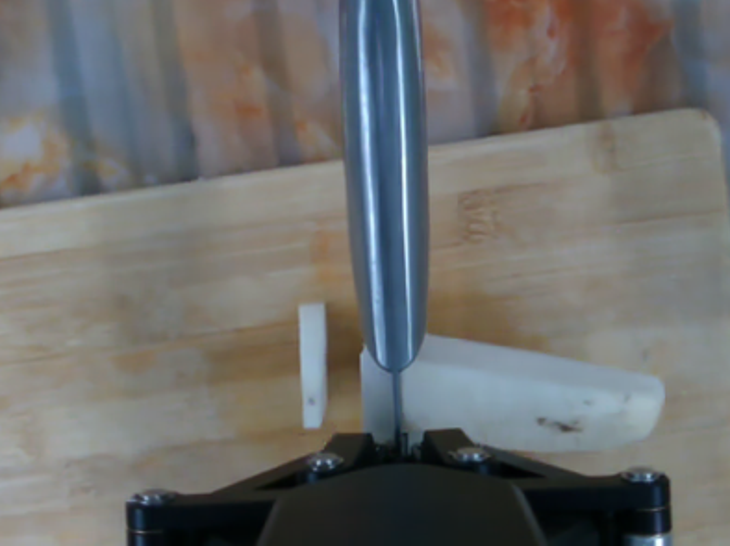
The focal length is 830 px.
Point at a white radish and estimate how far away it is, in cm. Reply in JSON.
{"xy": [314, 330], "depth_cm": 30.8}
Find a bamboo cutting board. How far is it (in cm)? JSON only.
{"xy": [75, 324], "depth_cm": 32.2}
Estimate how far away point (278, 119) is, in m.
0.331
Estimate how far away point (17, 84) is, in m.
0.332
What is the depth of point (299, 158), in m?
0.332
